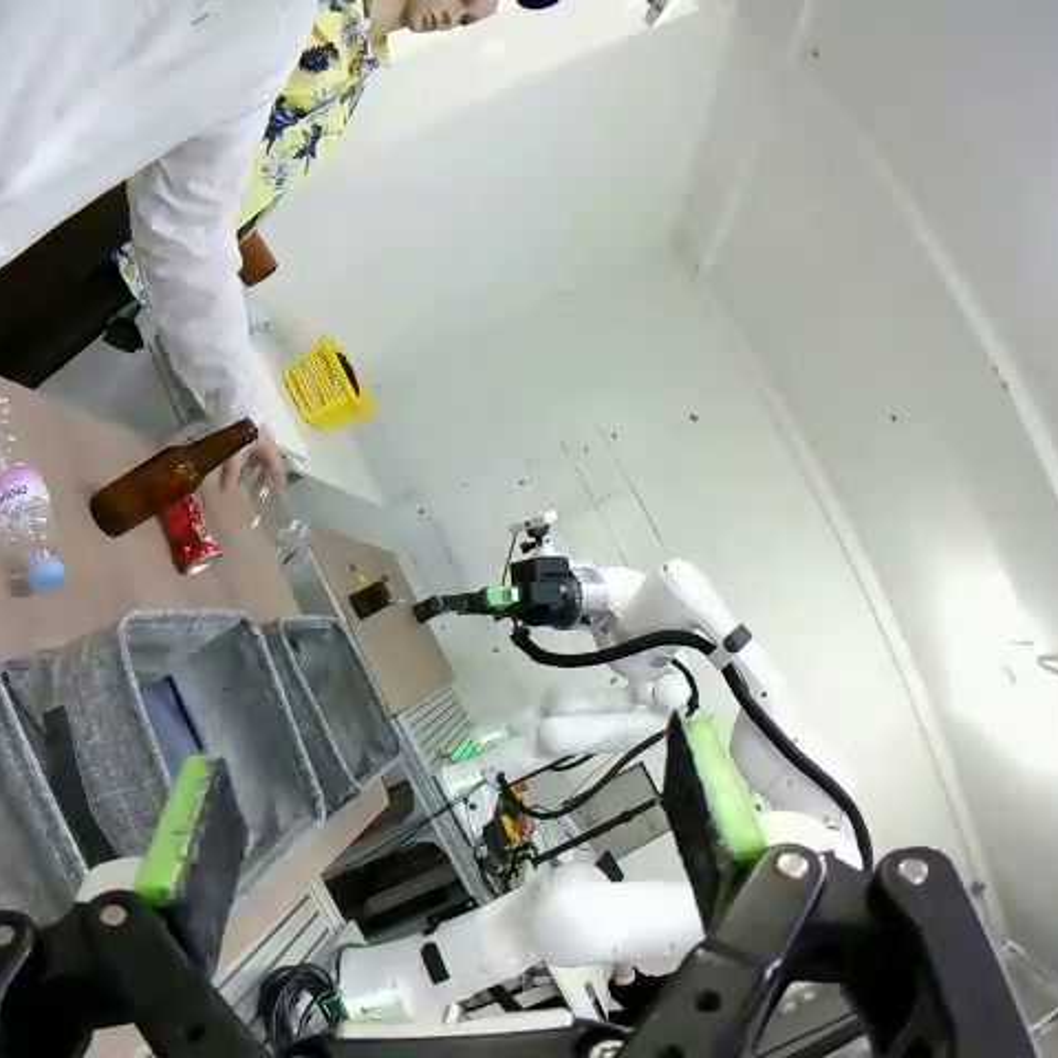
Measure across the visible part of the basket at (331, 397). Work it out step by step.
Physical span ≈ 28.2 cm
Opposite edges: (304, 354), (347, 424)
Span in the image = √((347 - 304)² + (424 - 354)²) = 82 px
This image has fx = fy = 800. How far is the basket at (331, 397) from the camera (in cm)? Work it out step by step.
Depth = focal length × physical span / span in the image = 800 × 28.2 / 82 = 275.1 cm
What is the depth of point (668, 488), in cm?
321.5
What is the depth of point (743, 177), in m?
2.507
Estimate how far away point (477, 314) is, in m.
3.289
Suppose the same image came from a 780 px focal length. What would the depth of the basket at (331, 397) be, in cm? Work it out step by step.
Depth = focal length × physical span / span in the image = 780 × 28.2 / 82 = 268.2 cm
